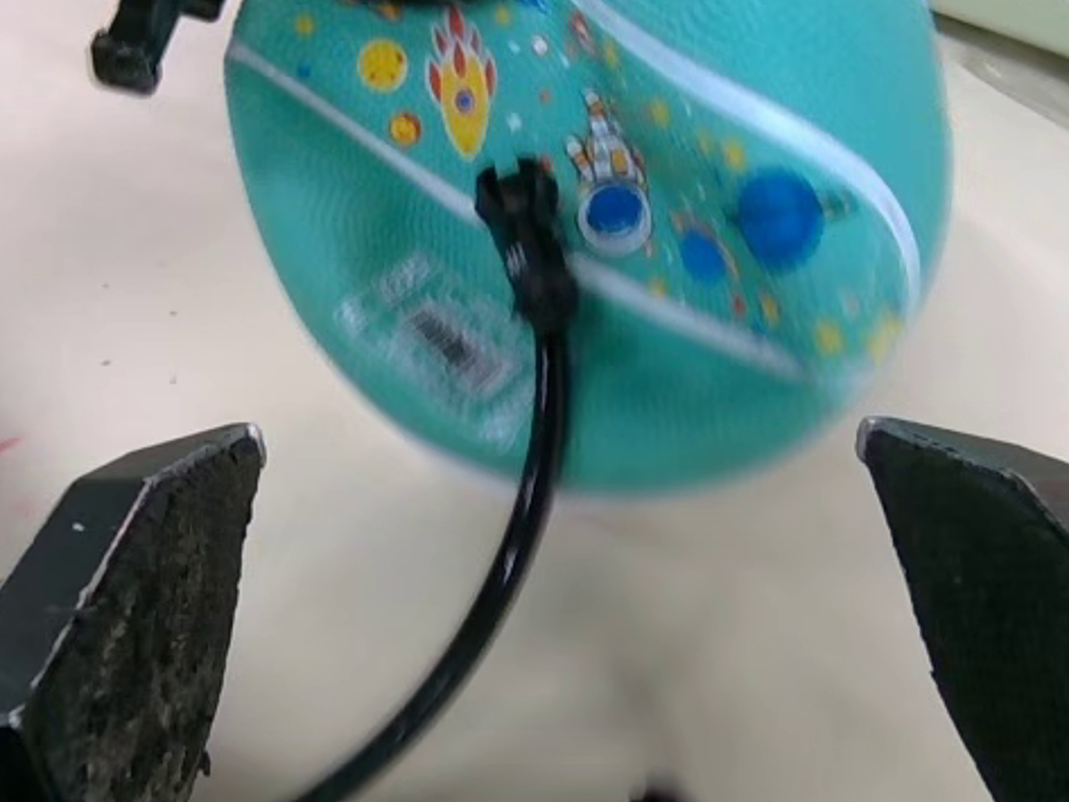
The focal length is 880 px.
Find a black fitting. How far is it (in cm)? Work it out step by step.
Pixel: (518, 199)
Opposite edges: (509, 174), (555, 332)
Apparent span = sqrt((555 - 509)^2 + (332 - 174)^2) = 165 px
Real span ≈ 3.7 cm
Depth = focal length * real span / apparent span = 880 * 3.7 / 165 = 19.7 cm
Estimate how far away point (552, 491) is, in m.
0.180
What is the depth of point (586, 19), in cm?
18.6
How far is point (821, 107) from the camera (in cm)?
16.0
